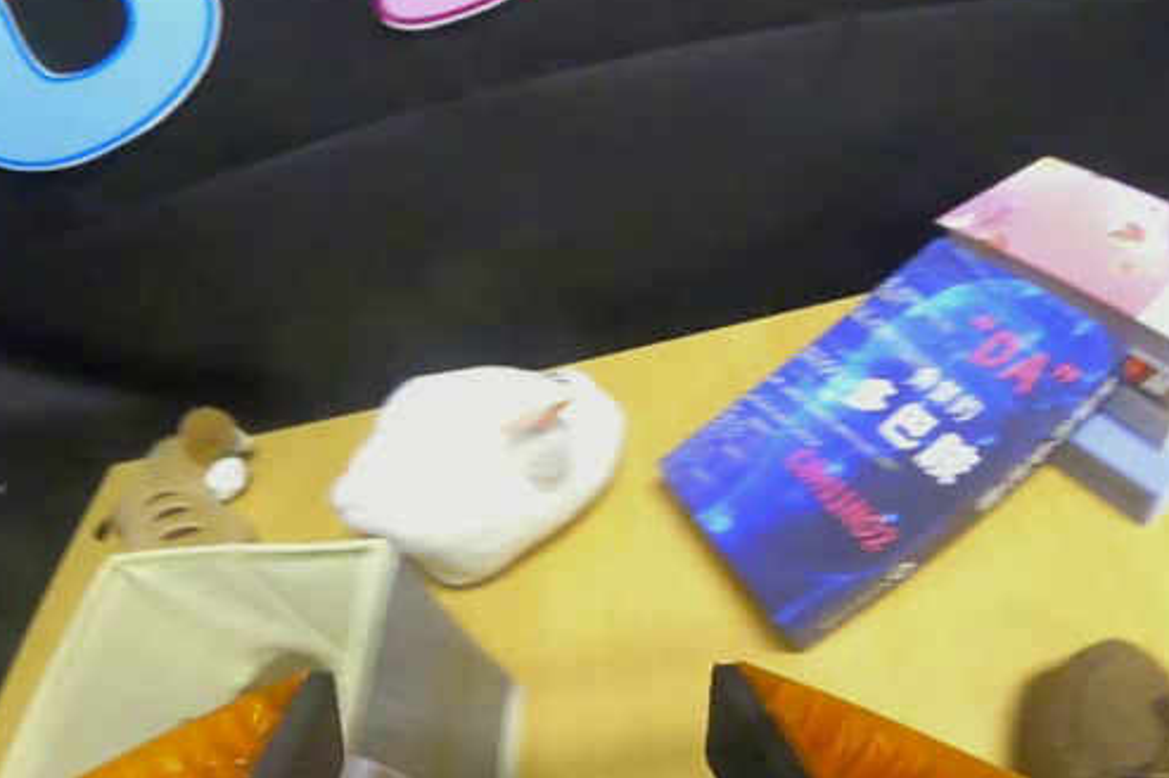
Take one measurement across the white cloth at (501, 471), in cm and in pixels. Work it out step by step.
Physical span ≈ 13.9 cm
Edges: (387, 400), (572, 516)
Span in the image = √((572 - 387)² + (516 - 400)²) = 218 px
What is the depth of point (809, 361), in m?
0.476
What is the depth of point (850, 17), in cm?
54.9
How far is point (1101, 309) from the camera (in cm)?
38.6
